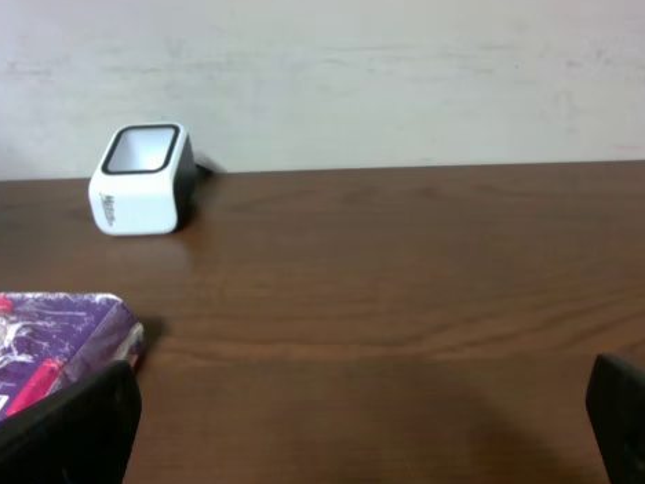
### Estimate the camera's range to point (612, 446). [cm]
~8.3 cm

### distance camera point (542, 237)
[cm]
~43.5 cm

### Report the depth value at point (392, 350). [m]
~0.324 m

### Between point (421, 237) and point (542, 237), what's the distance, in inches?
~4.8 in

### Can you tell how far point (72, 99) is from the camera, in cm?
~59.2 cm

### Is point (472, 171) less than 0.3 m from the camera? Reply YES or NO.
NO

